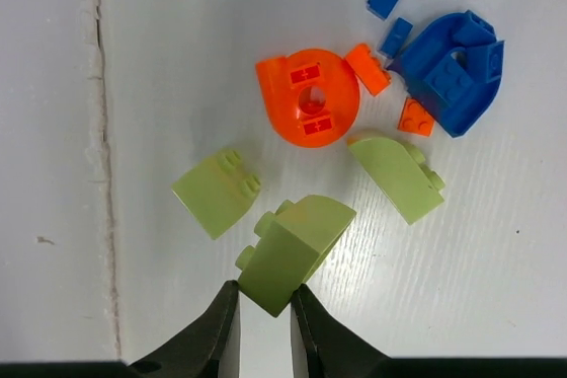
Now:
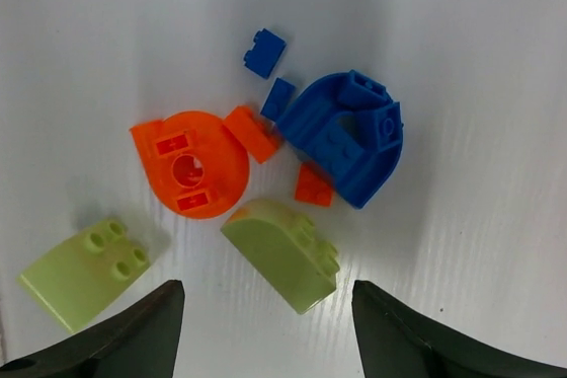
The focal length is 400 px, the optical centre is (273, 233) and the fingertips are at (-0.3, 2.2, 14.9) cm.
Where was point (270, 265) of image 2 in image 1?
[389, 179]
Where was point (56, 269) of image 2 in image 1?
[199, 182]
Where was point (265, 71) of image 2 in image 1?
[386, 12]
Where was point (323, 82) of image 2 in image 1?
[443, 20]
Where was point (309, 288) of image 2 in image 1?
[420, 199]
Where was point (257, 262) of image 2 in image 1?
[377, 177]
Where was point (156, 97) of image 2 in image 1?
[280, 38]
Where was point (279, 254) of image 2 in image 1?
[398, 169]
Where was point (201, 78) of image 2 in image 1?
[325, 19]
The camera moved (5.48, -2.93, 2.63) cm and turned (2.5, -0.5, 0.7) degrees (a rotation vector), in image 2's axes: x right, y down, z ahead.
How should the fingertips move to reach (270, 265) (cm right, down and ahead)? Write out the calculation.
In image 1: (389, 179)
Lens distortion: small
With the camera's turn undone = (389, 179) rotated by (-2.5, 0.5, -0.7) degrees = (392, 195)
Shift in x = 392 − 270 = 122 px
Pixels from centre = 392 − 273 = 119 px
Depth = (focal length × move right − pixels from centre × move ahead) ÷ shift = (400 × 5.48 − 119 × 2.63) ÷ 122 = (2192 − 312.97) ÷ 122 = 1879.03 ÷ 122 = 15.4 cm
Right of the camera = (x − centre x) × depth ÷ focal length = (270 − 273) × 15.4 ÷ 400 = -0.1 cm
Down from the camera = (y − centre y) × depth ÷ focal length = (265 − 233) × 15.4 ÷ 400 = 1.2 cm
From the fingertips = (right, down, depth) − fingertips = (-0.1, 1.2, 15.4) − (-0.3, 2.2, 14.9) = (0.2, -1.0, 0.5) cm
Between the fingers? maybe
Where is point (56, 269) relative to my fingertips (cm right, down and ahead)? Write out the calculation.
In image 1: (199, 182)
Lens distortion: small
With the camera's turn undone = (199, 182) rotated by (-2.5, 0.5, -0.7) degrees = (202, 201)
Shift in x = 202 − 56 = 146 px
Pixels from centre = 202 − 273 = -71 px
Depth = (focal length × move right − pixels from centre × move ahead) ÷ shift = (400 × 5.48 − (-71) × 2.63) ÷ 146 = (2192 − (-186.73)) ÷ 146 = 2378.73 ÷ 146 = 16.3 cm
Right of the camera ≈ -9.0 cm
Down from the camera ≈ 1.4 cm
From the fingertips = (right, down, depth) − fingertips = (-9.0, 1.4, 16.3) − (-0.3, 2.2, 14.9) = (-8.7, -0.8, 1.4) cm
Between the fingers? no
